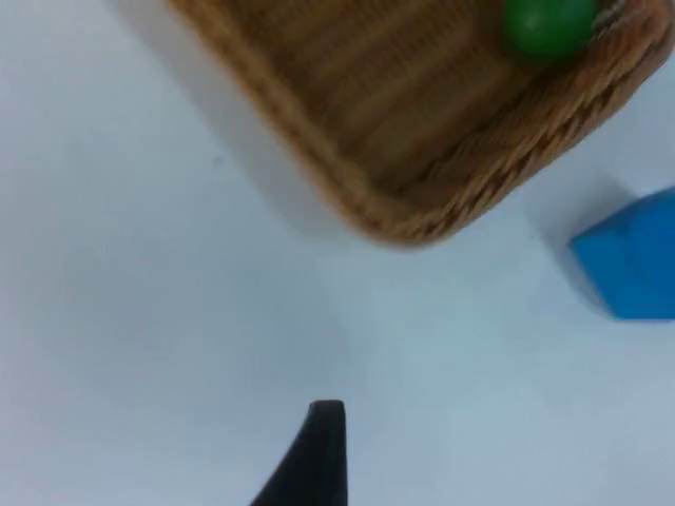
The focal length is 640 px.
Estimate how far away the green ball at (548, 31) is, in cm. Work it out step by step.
Actual size: about 4.3 cm
Edges: (504, 31), (595, 31)
Size in pixels = 595 - 504 = 91 px
Distance from the camera = focal length * actual size / size in pixels = 640 * 4.3 / 91 = 30.2 cm
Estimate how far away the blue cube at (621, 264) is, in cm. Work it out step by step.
Actual size: about 5.5 cm
Edges: (621, 209), (621, 318)
Size in pixels = 318 - 209 = 109 px
Distance from the camera = focal length * actual size / size in pixels = 640 * 5.5 / 109 = 32.3 cm
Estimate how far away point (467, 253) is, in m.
0.33
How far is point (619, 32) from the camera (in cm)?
30.4
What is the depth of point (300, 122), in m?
0.28
